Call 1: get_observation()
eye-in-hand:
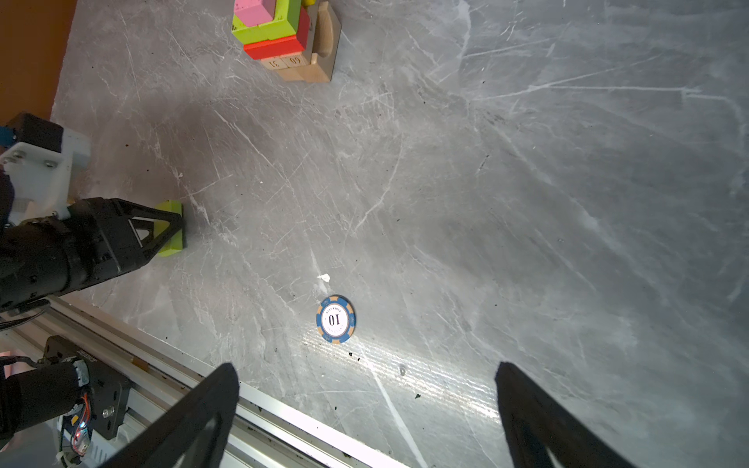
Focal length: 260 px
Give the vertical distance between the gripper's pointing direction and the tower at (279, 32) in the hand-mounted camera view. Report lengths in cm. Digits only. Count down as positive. -12.5
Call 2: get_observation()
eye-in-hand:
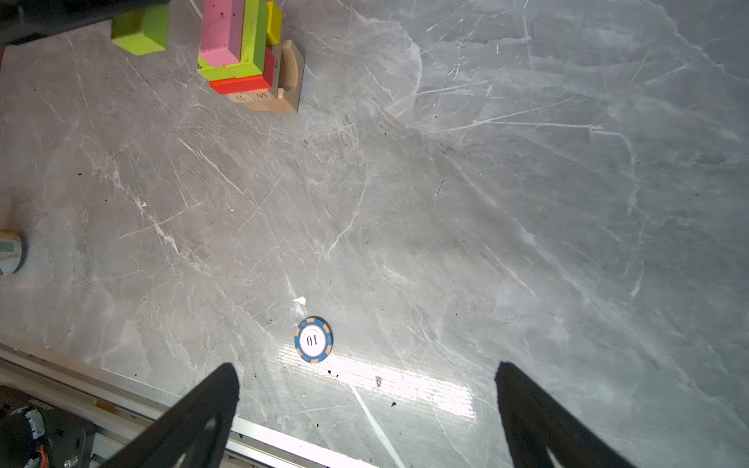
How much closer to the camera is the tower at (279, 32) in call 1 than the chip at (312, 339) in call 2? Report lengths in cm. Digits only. 3.4
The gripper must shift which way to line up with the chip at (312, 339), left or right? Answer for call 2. left
